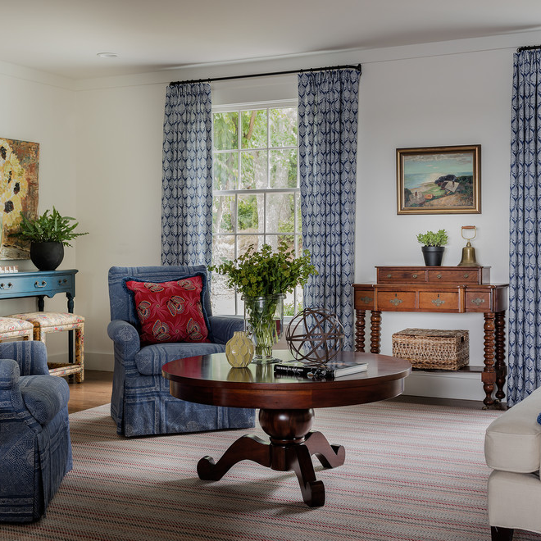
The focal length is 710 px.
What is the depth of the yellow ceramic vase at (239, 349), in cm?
320.5
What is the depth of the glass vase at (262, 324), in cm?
340.0
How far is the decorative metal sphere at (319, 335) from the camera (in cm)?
320.9
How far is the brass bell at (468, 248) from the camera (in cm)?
521.1
